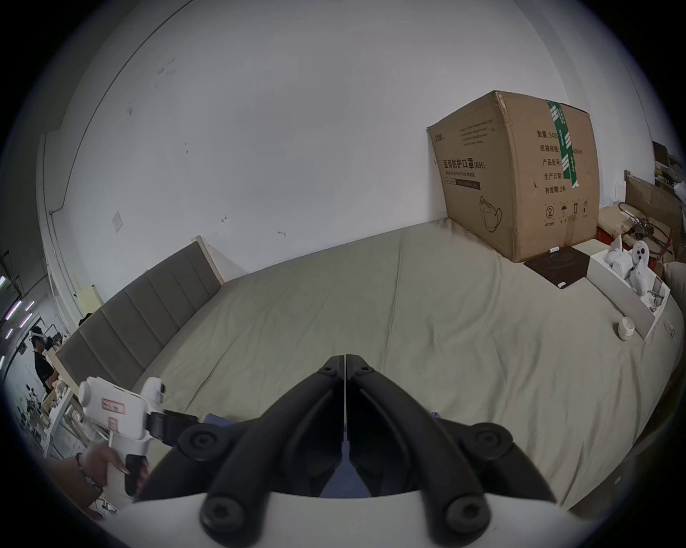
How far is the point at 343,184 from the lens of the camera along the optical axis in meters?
0.987

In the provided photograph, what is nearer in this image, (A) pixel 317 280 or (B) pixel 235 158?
(A) pixel 317 280

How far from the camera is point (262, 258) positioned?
121.3 cm

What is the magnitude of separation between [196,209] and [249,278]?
0.612m

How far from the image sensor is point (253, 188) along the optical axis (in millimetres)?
1014

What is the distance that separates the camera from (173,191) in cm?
101.1

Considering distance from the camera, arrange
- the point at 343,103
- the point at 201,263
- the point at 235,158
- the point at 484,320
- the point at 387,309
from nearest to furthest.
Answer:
the point at 484,320 → the point at 387,309 → the point at 343,103 → the point at 235,158 → the point at 201,263

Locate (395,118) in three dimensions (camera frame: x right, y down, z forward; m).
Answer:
(0.264, -0.785, 0.803)

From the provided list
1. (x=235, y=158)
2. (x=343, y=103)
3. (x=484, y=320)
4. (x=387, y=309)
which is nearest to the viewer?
(x=484, y=320)

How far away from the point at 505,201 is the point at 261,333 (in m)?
0.847

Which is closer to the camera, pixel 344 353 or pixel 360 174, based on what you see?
pixel 344 353

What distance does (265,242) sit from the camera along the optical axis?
1.159 meters

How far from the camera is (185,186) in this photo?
100.1 centimetres

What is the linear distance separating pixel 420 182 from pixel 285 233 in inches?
31.51

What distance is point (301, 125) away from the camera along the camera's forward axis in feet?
2.782

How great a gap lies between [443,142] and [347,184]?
528 millimetres

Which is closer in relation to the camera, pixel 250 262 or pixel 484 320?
pixel 484 320

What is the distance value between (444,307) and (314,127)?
100.0 centimetres

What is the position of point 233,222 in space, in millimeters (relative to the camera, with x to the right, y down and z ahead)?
(-678, -323, 1110)

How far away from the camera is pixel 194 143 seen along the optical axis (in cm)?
86.9

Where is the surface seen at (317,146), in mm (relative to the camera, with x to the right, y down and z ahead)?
(-128, -652, 900)

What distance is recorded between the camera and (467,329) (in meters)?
0.356

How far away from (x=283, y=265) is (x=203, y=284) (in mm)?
562
